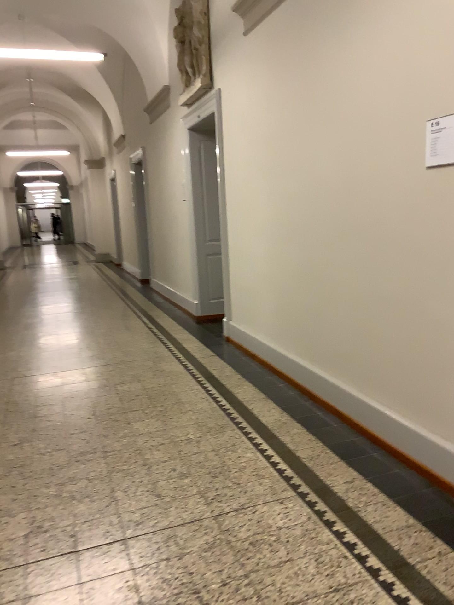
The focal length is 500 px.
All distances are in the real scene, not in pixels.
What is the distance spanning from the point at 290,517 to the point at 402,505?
511 mm

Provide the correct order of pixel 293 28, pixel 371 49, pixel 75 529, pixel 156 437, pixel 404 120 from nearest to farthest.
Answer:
pixel 75 529 → pixel 404 120 → pixel 371 49 → pixel 156 437 → pixel 293 28

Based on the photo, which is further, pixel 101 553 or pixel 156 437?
pixel 156 437

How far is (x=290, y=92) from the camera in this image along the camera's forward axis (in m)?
3.50

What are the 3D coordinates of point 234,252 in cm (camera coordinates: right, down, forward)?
(8, -42, 488)

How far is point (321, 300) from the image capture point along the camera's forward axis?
3.40 meters

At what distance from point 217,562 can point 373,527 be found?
0.68 metres

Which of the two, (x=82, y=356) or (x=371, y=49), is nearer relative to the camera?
(x=371, y=49)

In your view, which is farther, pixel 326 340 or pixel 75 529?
pixel 326 340

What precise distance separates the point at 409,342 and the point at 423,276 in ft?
1.21

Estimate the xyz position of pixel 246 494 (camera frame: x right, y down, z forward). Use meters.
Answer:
(0.10, 0.96, 2.43)

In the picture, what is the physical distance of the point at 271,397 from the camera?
12.1 ft

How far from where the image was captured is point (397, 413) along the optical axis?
8.94ft

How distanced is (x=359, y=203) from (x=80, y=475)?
2157 mm

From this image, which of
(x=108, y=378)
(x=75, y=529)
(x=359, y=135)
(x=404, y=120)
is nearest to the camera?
(x=75, y=529)

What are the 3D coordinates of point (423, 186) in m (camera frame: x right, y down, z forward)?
(0.93, -0.52, 2.37)

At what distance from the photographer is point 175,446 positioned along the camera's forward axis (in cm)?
296

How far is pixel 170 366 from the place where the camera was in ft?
14.9

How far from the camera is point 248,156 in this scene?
4.34 metres

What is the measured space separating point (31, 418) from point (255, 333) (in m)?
2.01

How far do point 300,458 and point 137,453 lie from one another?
3.05ft

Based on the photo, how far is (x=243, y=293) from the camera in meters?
4.75

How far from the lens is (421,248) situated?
2436 mm
